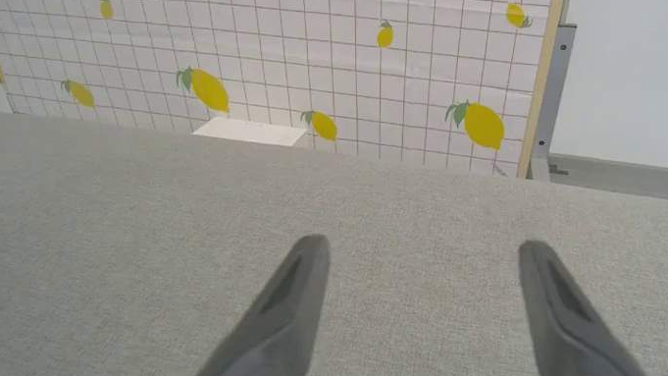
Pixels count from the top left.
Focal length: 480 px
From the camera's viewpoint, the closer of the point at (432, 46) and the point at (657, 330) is the point at (657, 330).
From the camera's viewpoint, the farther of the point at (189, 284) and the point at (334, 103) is the point at (334, 103).
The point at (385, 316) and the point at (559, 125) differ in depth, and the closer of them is the point at (385, 316).
